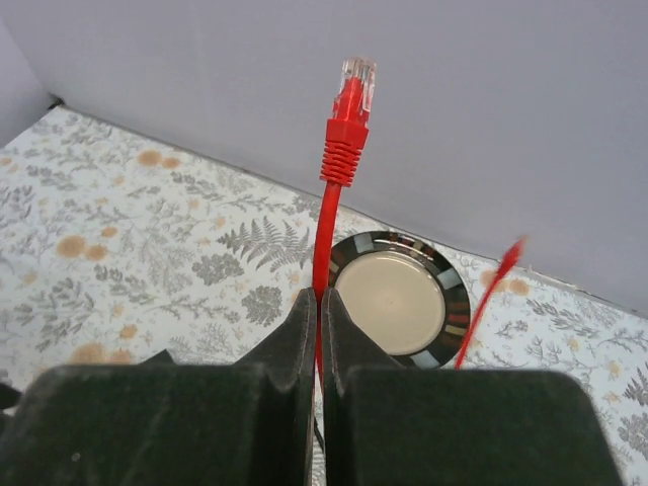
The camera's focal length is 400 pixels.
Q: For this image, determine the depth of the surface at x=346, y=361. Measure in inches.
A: 3.2 inches
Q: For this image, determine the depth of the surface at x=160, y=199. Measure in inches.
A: 25.5 inches
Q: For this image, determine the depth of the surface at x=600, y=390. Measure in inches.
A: 20.8 inches
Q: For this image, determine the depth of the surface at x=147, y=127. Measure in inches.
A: 28.5 inches
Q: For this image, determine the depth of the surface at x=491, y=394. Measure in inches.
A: 1.3 inches
